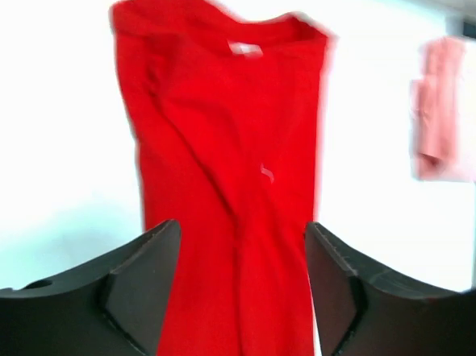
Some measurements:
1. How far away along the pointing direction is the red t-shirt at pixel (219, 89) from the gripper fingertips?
It's 213 millimetres.
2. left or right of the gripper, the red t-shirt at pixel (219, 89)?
Easy: left.
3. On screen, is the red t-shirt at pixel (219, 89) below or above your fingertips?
In the photo, the red t-shirt at pixel (219, 89) is above the fingertips.
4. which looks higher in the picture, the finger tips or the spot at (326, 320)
In the picture, the finger tips appear higher than the spot at (326, 320).
